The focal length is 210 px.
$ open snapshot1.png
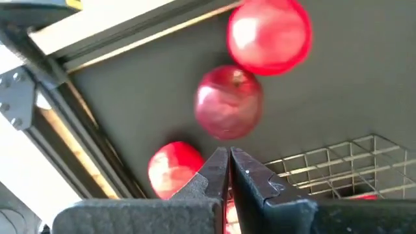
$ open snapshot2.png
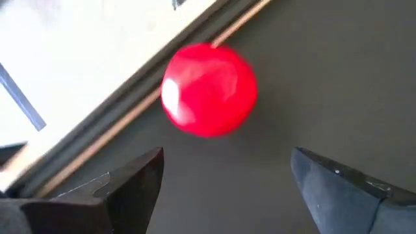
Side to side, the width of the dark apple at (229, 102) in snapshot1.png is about 6.0 centimetres.
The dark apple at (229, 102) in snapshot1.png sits 17.8 centimetres from the camera.
